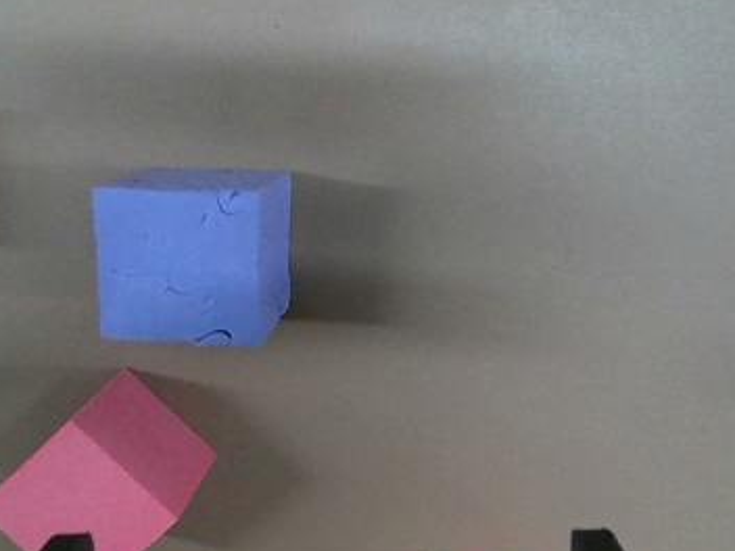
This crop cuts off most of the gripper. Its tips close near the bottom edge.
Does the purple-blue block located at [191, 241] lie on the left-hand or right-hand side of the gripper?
Relative to the end effector, the purple-blue block located at [191, 241] falls on the left.
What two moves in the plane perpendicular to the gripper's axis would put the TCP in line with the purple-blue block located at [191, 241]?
The sideways and vertical offset from the gripper's axis to the purple-blue block located at [191, 241] is 2.4 inches left and 1.9 inches up.
